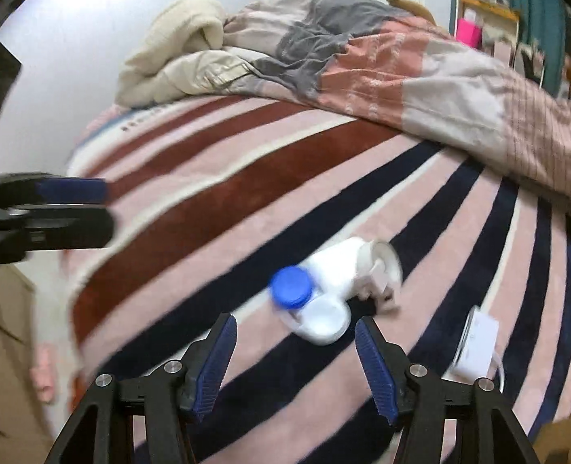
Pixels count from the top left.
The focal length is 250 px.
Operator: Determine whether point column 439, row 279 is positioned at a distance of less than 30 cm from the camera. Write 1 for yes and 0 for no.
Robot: 1
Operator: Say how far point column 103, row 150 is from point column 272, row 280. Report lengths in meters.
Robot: roughly 0.481 m
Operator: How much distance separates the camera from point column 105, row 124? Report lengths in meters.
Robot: Roughly 0.536 m.
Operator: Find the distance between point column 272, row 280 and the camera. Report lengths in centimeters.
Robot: About 16.9 cm from the camera.
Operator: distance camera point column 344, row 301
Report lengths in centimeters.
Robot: 16.1 cm, roughly.
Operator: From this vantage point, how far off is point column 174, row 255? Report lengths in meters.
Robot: 0.199 m.
